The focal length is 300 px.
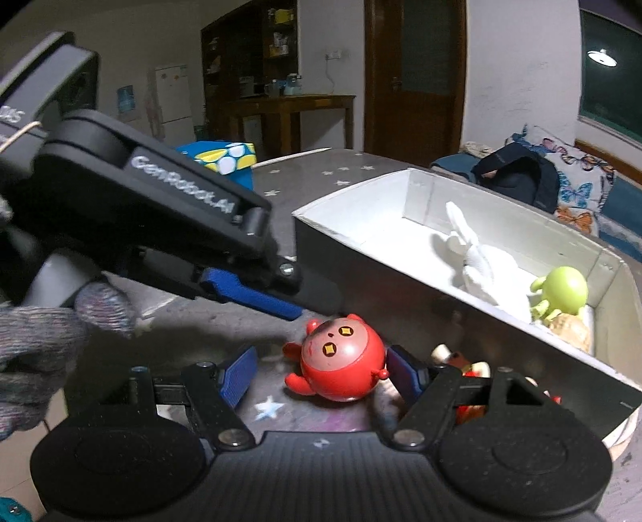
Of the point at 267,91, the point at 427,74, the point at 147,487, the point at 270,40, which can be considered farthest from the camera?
the point at 270,40

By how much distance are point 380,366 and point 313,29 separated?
302.4cm

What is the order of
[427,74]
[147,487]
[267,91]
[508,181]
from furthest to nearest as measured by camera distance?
[267,91] → [427,74] → [508,181] → [147,487]

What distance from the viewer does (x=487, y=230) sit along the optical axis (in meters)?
0.291

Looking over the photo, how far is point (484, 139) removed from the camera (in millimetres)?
1607

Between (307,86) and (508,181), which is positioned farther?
(307,86)

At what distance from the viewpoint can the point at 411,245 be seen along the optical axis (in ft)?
1.029

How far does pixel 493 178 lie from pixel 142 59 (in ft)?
14.825

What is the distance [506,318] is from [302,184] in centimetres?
42.3

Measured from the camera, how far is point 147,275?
0.471 ft

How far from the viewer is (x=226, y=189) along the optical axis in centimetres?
8.6

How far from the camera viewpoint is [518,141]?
1242mm

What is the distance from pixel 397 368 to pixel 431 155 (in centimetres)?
242.1

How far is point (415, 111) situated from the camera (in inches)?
81.62

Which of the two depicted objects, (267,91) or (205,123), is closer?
(267,91)

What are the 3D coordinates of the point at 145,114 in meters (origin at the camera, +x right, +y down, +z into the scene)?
(-2.510, -2.337, 3.262)

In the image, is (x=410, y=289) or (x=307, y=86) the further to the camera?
(x=307, y=86)

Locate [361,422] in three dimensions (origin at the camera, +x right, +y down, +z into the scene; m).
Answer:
(0.024, 0.085, 0.161)

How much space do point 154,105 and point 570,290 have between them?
4541 millimetres

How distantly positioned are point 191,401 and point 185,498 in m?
0.036

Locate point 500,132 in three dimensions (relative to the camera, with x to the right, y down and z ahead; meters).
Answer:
(1.157, -0.939, 1.504)

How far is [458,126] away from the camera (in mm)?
1694

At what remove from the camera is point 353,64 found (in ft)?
6.596
